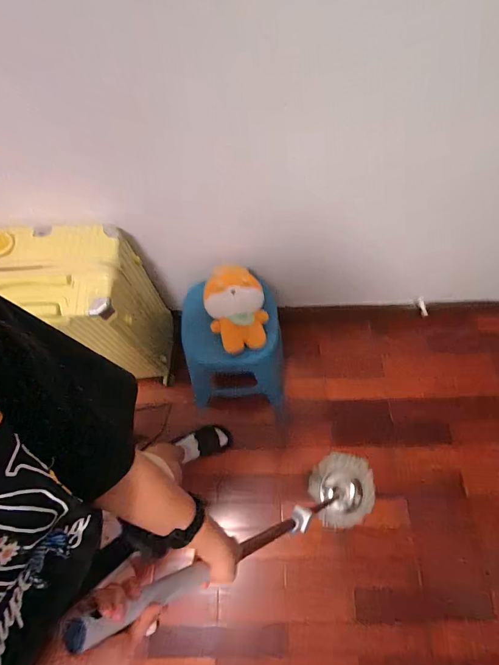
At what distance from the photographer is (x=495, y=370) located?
5.045ft

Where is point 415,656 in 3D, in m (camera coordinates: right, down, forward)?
(0.542, 1.056, 1.115)

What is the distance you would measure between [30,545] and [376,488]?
1.318 m

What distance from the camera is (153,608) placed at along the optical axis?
39.6 cm

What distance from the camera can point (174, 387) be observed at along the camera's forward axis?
1.438 m

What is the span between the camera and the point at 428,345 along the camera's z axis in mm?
1611

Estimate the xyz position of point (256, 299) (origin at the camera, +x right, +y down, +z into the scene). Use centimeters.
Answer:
(1.9, -9.4, 98.3)

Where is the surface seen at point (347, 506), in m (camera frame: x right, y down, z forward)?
(0.366, 0.650, 1.286)

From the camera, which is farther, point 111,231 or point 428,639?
point 428,639

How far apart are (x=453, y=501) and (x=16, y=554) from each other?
145.5 cm

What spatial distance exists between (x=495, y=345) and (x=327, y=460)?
91.1 centimetres

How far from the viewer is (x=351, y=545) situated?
4.082 ft

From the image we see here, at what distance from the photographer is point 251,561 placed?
1237 millimetres

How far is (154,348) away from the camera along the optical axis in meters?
1.178

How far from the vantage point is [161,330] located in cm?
121.9

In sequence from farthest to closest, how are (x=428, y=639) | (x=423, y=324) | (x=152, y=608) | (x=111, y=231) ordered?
(x=423, y=324) > (x=428, y=639) > (x=111, y=231) > (x=152, y=608)

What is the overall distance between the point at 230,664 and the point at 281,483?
2.034 ft

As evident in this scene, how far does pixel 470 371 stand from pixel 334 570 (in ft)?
3.397

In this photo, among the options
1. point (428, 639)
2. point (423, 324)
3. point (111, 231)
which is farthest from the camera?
point (423, 324)

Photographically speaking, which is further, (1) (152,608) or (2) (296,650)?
(2) (296,650)

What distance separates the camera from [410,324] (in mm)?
1602

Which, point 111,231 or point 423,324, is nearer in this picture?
point 111,231

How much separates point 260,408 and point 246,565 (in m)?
0.560
